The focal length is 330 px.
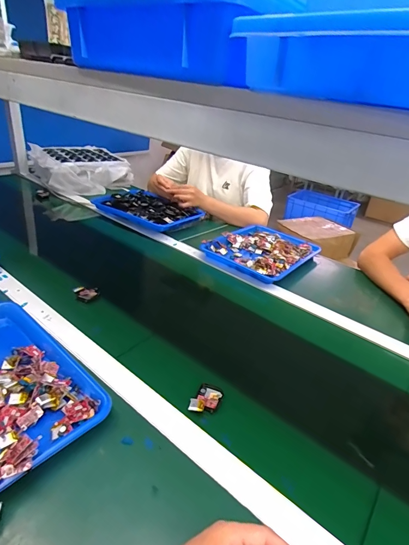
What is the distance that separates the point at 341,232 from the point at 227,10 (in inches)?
89.58

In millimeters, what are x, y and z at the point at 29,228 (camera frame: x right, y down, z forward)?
(-746, -189, 1417)

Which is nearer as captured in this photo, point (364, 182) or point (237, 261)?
point (364, 182)

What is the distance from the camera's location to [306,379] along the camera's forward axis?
1189 mm

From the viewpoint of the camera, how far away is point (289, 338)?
4.067 ft

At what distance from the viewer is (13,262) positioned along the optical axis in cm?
128.6

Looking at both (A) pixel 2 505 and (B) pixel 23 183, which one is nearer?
(A) pixel 2 505

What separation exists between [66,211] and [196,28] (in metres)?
1.10

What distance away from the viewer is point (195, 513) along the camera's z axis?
37.7cm

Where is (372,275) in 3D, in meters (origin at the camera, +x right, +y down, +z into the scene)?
(0.443, 0.008, 0.877)

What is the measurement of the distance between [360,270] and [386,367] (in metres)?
0.35

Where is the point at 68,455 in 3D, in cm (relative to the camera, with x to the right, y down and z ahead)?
(-16.3, 22.0, 40.0)

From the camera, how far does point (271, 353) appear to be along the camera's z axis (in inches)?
49.71

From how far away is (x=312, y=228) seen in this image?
2346 mm

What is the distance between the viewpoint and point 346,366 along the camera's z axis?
1127mm

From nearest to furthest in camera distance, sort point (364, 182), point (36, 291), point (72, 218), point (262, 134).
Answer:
point (364, 182)
point (262, 134)
point (72, 218)
point (36, 291)

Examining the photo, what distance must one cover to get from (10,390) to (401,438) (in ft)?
3.39

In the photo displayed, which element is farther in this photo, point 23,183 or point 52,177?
point 23,183

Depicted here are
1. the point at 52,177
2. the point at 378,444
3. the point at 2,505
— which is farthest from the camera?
the point at 52,177

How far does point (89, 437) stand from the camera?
16.62 inches

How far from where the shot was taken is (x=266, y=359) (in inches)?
50.10

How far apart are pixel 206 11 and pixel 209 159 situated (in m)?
1.03

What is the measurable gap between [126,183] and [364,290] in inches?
38.76
